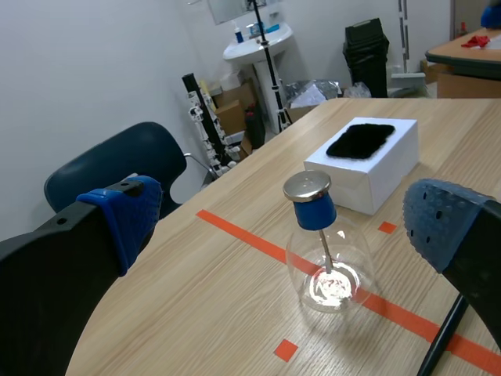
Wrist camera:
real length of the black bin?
0.42m
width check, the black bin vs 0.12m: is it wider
yes
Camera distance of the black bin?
2.15m
